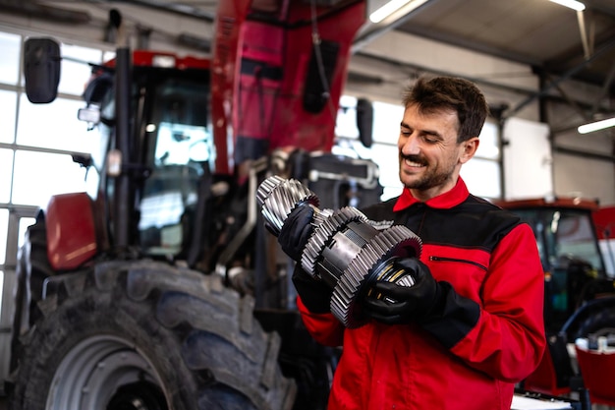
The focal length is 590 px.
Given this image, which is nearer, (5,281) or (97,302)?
(97,302)

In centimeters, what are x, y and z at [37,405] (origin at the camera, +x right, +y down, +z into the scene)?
(-110, 82, 243)

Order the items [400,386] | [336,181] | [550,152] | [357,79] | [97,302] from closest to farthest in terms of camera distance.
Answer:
[400,386] < [97,302] < [336,181] < [550,152] < [357,79]

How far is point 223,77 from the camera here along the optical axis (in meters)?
3.46

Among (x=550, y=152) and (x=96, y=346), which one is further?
(x=550, y=152)

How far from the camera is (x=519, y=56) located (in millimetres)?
2920

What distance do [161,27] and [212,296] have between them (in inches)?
301

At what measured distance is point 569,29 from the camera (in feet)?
6.80

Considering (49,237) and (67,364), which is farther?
(49,237)

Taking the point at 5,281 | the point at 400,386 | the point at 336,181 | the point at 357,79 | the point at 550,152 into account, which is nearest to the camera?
the point at 400,386

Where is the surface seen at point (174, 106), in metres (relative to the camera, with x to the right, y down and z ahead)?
(-0.84, -0.62, 3.74)

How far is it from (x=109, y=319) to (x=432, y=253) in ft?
4.51

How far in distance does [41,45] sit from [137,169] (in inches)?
35.9

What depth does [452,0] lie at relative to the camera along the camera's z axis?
2275 millimetres

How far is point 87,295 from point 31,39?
1.26m

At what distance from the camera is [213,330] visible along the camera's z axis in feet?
6.91

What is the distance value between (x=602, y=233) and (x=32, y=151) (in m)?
6.84

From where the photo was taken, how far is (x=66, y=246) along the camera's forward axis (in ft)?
11.0

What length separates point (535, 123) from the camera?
8.45m

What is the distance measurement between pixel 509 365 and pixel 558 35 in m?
1.38

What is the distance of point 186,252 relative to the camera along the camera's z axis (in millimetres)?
3617

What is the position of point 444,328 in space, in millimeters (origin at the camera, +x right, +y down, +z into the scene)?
(304, 274, 1317)

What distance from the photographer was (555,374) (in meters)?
3.51
